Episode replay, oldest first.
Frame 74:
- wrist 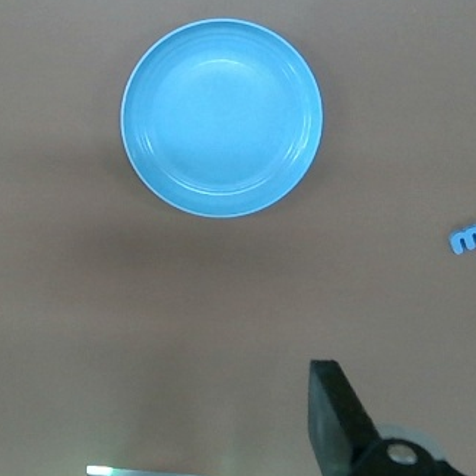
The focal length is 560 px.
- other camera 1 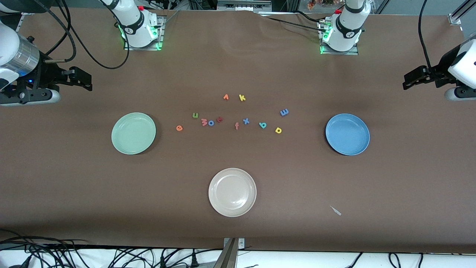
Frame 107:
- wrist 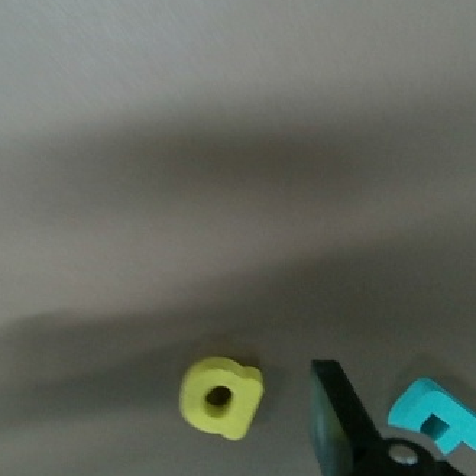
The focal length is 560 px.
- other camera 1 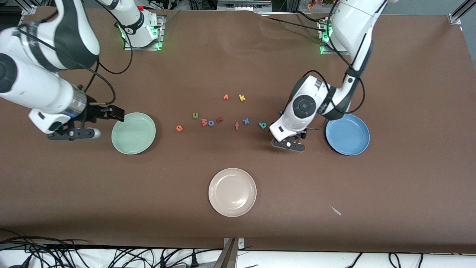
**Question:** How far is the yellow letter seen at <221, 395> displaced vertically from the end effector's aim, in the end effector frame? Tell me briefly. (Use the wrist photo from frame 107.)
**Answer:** Approximately 23 millimeters down.

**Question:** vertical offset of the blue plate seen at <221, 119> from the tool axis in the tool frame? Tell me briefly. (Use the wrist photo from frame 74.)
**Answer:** Should be 69 millimeters up.

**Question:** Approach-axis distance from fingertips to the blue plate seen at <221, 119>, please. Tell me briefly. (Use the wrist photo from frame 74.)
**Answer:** 412 millimeters forward.

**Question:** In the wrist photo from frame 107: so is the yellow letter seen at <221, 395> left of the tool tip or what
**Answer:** No

